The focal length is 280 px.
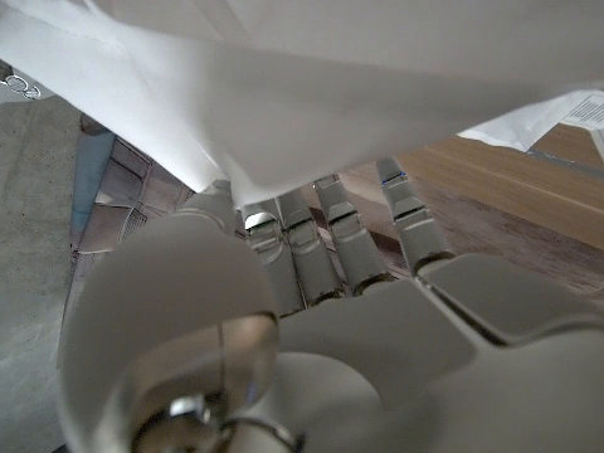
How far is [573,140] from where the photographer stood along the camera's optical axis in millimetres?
275

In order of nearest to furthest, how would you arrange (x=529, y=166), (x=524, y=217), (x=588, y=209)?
(x=529, y=166) → (x=588, y=209) → (x=524, y=217)

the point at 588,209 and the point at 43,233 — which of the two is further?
the point at 43,233

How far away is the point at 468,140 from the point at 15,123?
96.5 centimetres

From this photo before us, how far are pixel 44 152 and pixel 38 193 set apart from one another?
0.109 m

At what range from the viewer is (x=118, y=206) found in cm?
83.2

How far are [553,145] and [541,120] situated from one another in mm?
61

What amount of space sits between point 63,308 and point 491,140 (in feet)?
4.226

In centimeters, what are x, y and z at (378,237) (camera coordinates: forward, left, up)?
(60.1, -15.6, -2.2)

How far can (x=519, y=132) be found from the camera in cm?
27.9

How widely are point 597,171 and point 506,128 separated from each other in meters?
0.109

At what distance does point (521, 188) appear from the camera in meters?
0.425

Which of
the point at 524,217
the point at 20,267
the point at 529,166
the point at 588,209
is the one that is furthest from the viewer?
the point at 20,267

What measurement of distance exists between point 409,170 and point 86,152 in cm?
87.9

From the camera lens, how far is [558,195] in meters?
0.399

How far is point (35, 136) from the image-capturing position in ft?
2.269

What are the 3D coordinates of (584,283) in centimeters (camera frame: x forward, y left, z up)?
(52.0, -48.2, -9.2)

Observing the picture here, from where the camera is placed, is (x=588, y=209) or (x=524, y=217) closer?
(x=588, y=209)

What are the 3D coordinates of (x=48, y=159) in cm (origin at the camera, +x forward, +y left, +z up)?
(73.8, 71.5, 17.4)

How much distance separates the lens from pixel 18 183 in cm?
69.1

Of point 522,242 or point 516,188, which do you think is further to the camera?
point 522,242

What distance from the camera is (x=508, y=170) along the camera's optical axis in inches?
15.44

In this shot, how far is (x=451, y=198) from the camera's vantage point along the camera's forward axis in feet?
1.916
